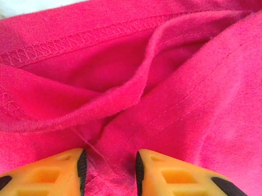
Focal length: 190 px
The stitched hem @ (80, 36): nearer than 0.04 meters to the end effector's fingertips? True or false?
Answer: false
